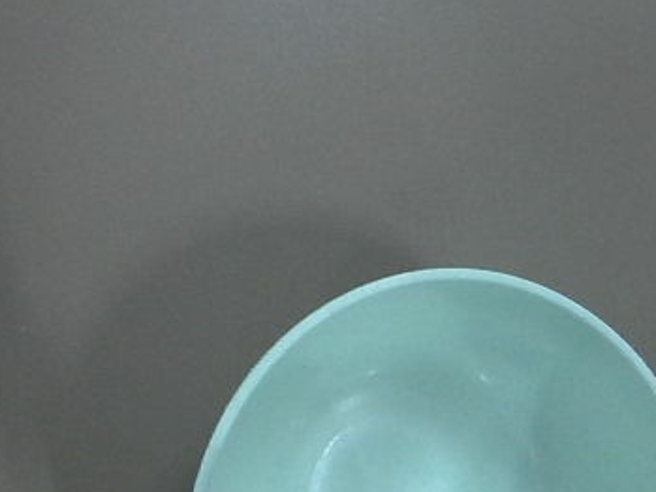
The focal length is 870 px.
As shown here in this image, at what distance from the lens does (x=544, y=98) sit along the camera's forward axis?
11.79 inches

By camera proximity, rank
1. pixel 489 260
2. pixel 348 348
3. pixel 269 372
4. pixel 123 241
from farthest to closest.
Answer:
pixel 489 260
pixel 123 241
pixel 348 348
pixel 269 372

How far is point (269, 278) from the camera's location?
271 mm

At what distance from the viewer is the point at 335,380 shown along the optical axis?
0.254m

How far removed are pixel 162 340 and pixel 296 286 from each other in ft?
0.144

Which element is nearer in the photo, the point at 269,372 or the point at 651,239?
the point at 269,372

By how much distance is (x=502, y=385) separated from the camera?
10.34 inches

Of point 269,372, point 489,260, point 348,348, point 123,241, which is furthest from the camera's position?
point 489,260

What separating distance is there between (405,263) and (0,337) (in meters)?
0.124

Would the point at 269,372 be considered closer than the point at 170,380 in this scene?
Yes

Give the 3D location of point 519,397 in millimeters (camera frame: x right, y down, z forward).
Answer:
(56, 44, 262)

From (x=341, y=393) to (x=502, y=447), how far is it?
54 mm

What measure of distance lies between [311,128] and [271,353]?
3.67 inches

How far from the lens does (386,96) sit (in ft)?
0.937

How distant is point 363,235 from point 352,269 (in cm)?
1.1

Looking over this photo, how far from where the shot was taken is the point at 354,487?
26.3 cm

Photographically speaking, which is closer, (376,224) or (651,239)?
(376,224)

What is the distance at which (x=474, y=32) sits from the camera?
0.296 meters

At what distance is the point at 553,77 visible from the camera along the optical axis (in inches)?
11.86

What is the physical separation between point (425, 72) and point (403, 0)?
0.026 metres

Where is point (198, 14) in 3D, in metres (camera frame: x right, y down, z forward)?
(-0.041, -0.074, 0.273)

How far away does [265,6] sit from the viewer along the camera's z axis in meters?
0.279

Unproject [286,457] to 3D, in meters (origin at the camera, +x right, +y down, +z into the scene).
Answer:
(-0.012, 0.060, 0.254)
